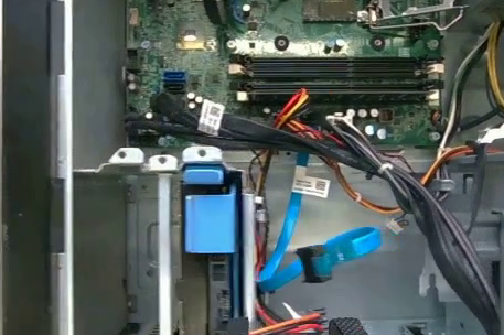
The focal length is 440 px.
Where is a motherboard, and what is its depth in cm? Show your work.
Location: (261, 0)
Endpoints: (127, 21), (440, 24)
Size in the image = sqrt((440 - 127)^2 + (24 - 21)^2) = 313 px
Physical size ≈ 23.7 cm
Distance = focal length * physical size / size in the image = 440 * 23.7 / 313 = 33.3 cm
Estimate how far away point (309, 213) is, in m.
0.36
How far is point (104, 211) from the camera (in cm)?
29.7
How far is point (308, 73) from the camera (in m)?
0.33
